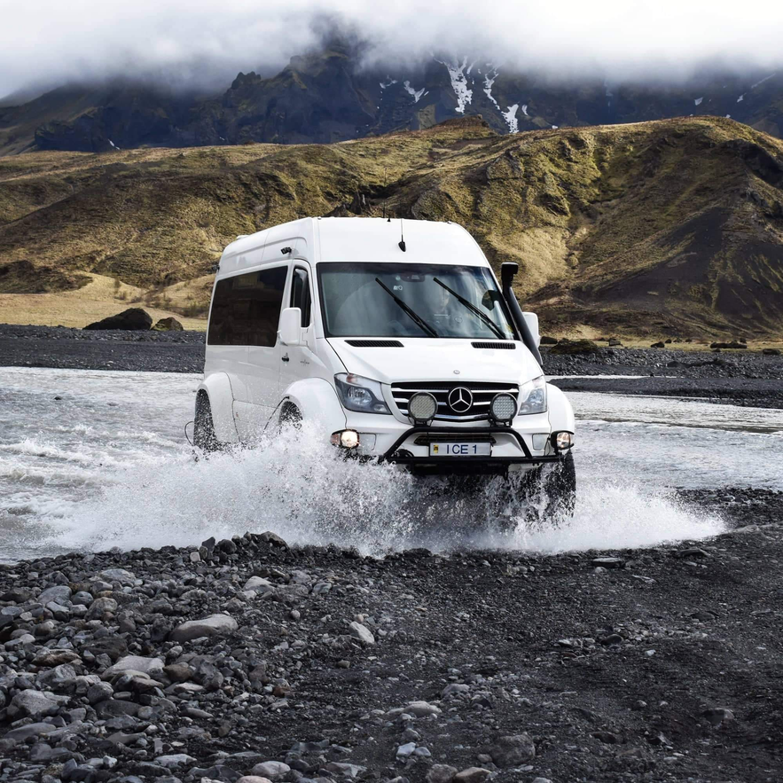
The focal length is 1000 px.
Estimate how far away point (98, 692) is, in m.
4.609
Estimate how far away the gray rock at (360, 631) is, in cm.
570.3
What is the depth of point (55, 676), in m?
4.762
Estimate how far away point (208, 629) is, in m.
5.535
